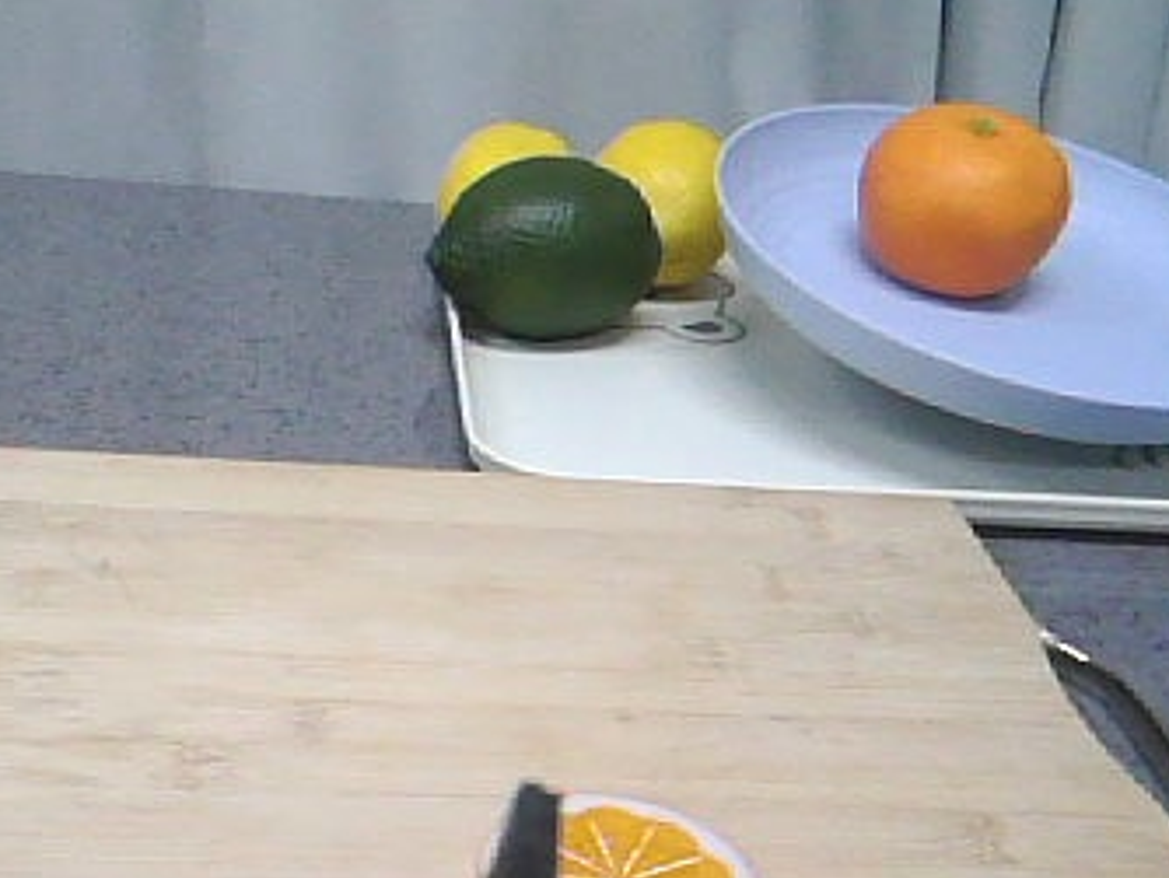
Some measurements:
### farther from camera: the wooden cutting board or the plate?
The plate

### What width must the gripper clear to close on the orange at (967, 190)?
7.2 cm

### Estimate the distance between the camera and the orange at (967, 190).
59.9 cm

